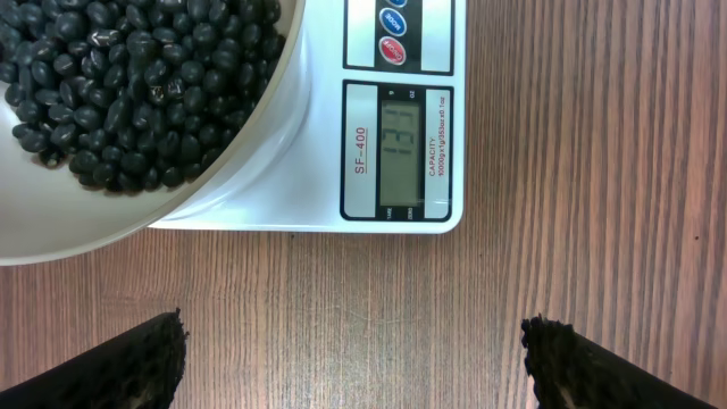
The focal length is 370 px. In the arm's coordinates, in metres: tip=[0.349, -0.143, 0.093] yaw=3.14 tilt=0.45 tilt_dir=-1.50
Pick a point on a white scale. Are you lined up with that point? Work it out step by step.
White scale: at (365, 175)
Where the gripper would land: (369, 267)
Error right in the picture ~ -0.002 m
Error up in the picture ~ 0.048 m
Picture right, in the arm's axes = (cos(yaw), sin(yaw)) = (cos(3.14), sin(3.14)) = (-1.000, 0.002)
Picture up, in the arm's axes = (-sin(yaw), cos(yaw)) = (-0.002, -1.000)
Move = error right * picture right + error up * picture up = -0.002 * (-1.000, 0.002) + 0.048 * (-0.002, -1.000) = (0.002, -0.048) m
Target = tip + move = (0.349, -0.143) + (0.002, -0.048) = (0.351, -0.191) m
Distance to move = sqrt(0.002**2 + (-0.048)**2) = 0.048 m
Lined up (within 0.02 m)? 0.048 >= 0.02, so no
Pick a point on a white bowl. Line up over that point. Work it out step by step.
White bowl: at (61, 219)
Where the gripper would land: (369, 267)
Error right in the picture ~ -0.109 m
Error up in the picture ~ 0.028 m
Picture right, in the arm's axes = (cos(yaw), sin(yaw)) = (cos(3.14), sin(3.14)) = (-1.000, 0.002)
Picture up, in the arm's axes = (-sin(yaw), cos(yaw)) = (-0.002, -1.000)
Move = error right * picture right + error up * picture up = -0.109 * (-1.000, 0.002) + 0.028 * (-0.002, -1.000) = (0.109, -0.028) m
Target = tip + move = (0.349, -0.143) + (0.109, -0.028) = (0.458, -0.171) m
Distance to move = sqrt(0.109**2 + (-0.028)**2) = 0.113 m
Lined up before the move (within 0.02 m)? 0.113 >= 0.02, so no
